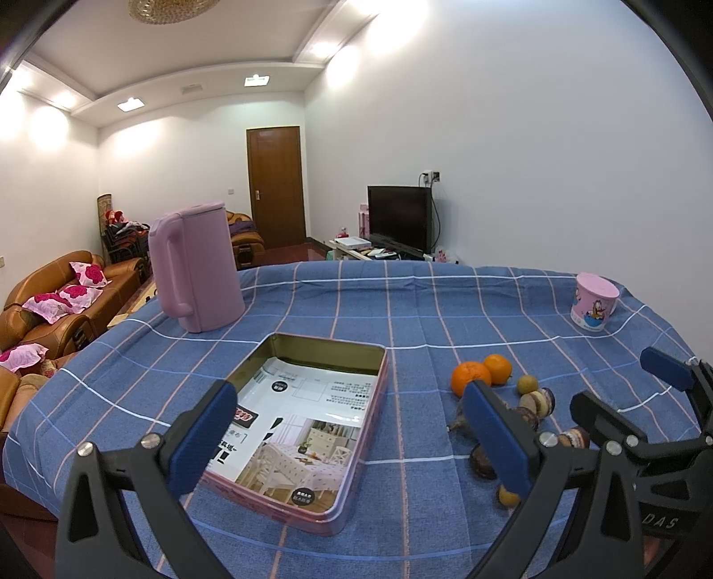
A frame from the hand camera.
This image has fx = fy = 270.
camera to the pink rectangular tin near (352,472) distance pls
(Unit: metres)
0.164 metres
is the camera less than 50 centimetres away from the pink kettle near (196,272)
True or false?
True
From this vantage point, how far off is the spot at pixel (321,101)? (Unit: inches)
116.5 inches
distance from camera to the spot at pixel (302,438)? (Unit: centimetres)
23.6 centimetres
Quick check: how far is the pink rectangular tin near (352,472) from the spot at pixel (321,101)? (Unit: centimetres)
404.1 centimetres
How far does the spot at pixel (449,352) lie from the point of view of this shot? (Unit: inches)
14.0 inches
